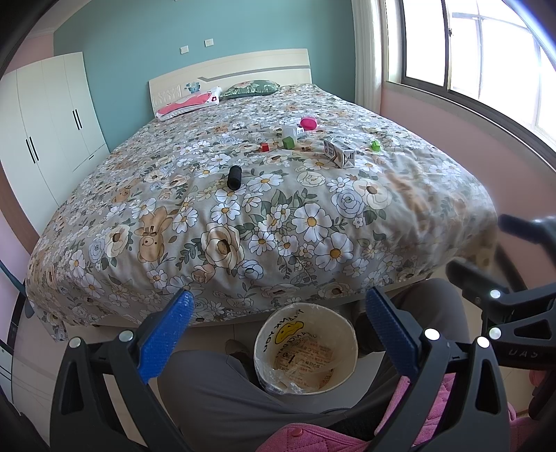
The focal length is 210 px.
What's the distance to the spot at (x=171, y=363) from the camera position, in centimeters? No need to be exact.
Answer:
29 cm
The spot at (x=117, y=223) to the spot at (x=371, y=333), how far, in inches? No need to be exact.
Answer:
31 in
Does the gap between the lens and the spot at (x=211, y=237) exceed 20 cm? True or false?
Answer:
true
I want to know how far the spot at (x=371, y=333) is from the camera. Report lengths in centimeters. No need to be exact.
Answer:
54 cm
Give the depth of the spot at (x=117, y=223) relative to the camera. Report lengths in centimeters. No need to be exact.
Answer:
45 cm
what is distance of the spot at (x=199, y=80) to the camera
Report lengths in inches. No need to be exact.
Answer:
69 in
